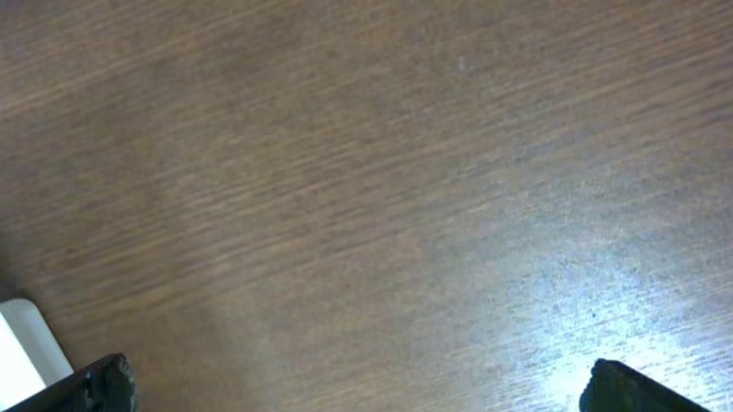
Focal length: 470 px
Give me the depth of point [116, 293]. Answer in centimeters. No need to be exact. 21cm
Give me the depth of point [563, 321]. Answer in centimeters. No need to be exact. 22cm
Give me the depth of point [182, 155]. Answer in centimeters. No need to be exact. 20cm
